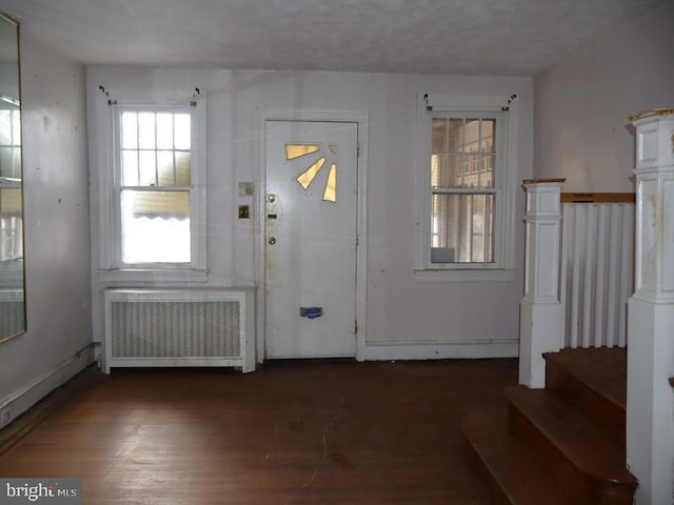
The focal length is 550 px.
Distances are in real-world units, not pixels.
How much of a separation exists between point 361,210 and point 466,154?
109cm

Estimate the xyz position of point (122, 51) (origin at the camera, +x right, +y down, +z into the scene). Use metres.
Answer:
(-1.64, -1.54, 4.21)

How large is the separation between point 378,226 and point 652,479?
10.5 ft

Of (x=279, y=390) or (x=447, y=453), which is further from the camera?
(x=279, y=390)

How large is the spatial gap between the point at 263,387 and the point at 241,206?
5.15ft

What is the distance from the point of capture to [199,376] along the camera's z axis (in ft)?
14.9

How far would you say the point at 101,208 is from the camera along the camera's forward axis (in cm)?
472

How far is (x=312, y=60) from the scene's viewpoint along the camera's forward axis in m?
4.45

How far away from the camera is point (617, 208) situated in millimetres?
3195

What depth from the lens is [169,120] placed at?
476 cm

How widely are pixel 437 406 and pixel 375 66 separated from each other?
9.10 ft

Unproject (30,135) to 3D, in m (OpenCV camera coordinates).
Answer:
(-2.05, -0.78, 3.67)

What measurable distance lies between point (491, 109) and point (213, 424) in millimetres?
3536

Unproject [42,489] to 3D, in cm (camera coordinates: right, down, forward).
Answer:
(-143, 115, 267)

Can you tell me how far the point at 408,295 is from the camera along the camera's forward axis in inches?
196

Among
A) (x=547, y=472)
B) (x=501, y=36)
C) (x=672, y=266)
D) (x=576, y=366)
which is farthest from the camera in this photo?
(x=501, y=36)

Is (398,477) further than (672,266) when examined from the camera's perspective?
Yes

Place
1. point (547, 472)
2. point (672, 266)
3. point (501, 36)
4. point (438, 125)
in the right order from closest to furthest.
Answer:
point (672, 266) < point (547, 472) < point (501, 36) < point (438, 125)

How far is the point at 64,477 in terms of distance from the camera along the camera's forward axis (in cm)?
279

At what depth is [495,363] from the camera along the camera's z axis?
490 cm

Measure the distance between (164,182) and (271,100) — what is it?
117 centimetres

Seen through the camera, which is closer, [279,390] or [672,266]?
[672,266]

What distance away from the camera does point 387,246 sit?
4941 millimetres
